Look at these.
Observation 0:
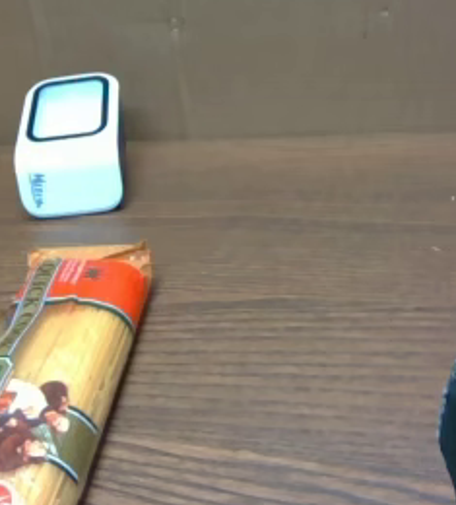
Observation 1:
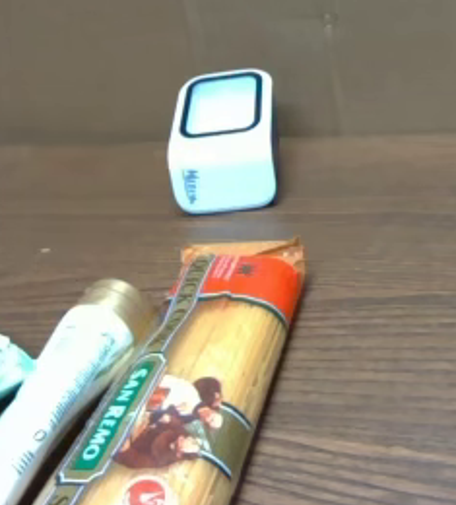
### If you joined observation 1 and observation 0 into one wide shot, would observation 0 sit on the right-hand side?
yes

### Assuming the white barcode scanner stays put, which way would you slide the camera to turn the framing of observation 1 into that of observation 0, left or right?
right

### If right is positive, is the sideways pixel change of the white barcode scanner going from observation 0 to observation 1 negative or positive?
positive

